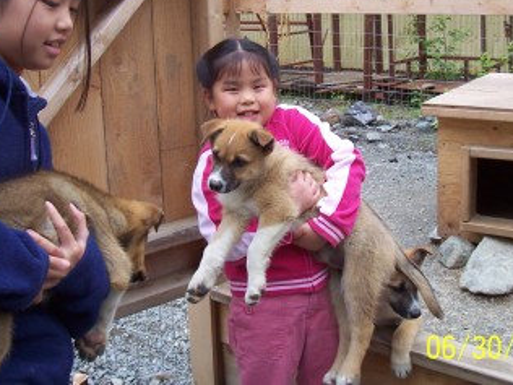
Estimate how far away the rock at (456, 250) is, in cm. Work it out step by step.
Edges: (462, 237), (446, 267)
Physical span ~ 27.3 cm
Span in pixels = sqrt((462 - 446)**2 + (267 - 237)**2) = 34 px
Focal length ~ 730 px
Depth = focal length * physical span / span in pixels = 730 * 27.3 / 34 = 586.1 cm
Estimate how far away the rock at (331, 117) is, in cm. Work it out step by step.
Edges: (321, 117), (342, 117)
Physical span ~ 29.9 cm
Span in pixels = 342 - 321 = 21 px
Depth = focal length * physical span / span in pixels = 730 * 29.9 / 21 = 1039.4 cm
